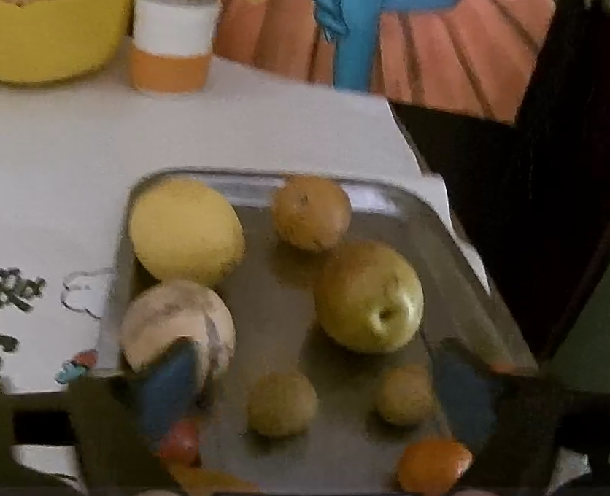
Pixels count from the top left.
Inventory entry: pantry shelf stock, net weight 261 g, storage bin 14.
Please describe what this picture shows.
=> The picture shows a metal tray holding several round, fruit-like items on a white-covered table, with a cup and a yellow container behind it and dark gripper fingers in the foreground.
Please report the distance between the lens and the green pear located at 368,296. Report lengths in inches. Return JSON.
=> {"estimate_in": 9.3}
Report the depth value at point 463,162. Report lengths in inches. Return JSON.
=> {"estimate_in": 38.6}
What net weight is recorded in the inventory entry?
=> The recorded net weight is 261 g.
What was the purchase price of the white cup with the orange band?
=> The price of the cup cannot be determined from the photo.
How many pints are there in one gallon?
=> Eight pints
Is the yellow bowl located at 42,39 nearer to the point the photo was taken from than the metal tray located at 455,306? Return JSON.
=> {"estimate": false}
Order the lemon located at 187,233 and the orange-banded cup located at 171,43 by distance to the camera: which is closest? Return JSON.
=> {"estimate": "lemon"}
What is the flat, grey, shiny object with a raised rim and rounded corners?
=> A metal tray
